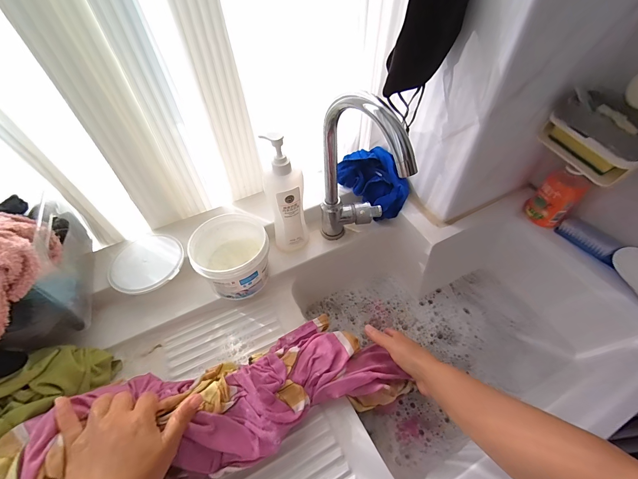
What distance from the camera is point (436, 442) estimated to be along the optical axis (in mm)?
512

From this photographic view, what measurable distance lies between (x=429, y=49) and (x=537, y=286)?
52.5 cm

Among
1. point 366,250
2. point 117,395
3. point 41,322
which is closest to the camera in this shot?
point 117,395

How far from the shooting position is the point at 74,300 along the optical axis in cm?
46.0

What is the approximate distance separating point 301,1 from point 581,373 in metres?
0.82

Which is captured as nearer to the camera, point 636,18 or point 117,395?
point 117,395

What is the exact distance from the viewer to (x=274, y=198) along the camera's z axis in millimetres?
520

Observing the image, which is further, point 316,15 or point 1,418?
point 316,15

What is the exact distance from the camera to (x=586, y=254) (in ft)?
1.83

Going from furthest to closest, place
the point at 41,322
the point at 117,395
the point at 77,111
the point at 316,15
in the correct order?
the point at 316,15 > the point at 41,322 > the point at 77,111 > the point at 117,395

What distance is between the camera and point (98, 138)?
1.400 ft

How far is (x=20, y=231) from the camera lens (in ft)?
1.32

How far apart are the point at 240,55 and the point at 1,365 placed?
0.58m

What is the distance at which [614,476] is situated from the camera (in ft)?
0.89

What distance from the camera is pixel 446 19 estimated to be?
1.264 feet

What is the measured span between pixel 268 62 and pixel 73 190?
0.39 meters

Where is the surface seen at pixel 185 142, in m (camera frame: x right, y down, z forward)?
(-0.222, -0.161, 0.516)

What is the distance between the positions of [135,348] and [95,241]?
232 millimetres

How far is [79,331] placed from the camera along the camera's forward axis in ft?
1.56

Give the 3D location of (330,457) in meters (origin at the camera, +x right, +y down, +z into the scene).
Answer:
(0.015, 0.284, 0.404)

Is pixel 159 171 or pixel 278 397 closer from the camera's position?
pixel 278 397

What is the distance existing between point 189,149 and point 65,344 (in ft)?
1.16

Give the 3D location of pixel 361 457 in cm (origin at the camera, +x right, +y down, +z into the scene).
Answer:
(5.5, 28.4, 40.5)
